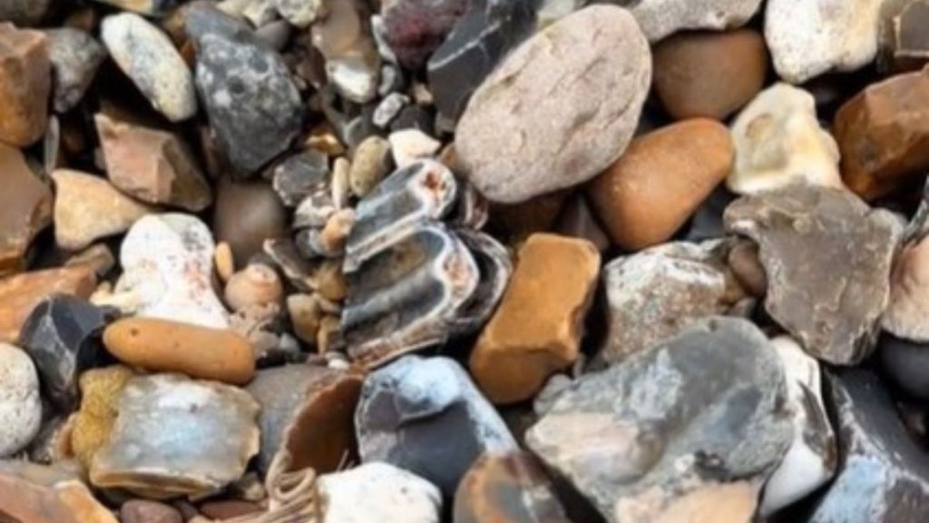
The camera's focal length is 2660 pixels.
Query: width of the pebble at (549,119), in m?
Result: 0.024 m
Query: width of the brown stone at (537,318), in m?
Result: 0.014 m
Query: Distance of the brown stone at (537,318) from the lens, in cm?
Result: 42.0 cm
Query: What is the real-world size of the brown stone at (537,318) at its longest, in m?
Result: 0.029 m
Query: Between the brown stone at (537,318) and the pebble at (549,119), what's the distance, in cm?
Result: 3.2 cm
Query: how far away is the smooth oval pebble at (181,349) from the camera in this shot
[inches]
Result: 17.0 in
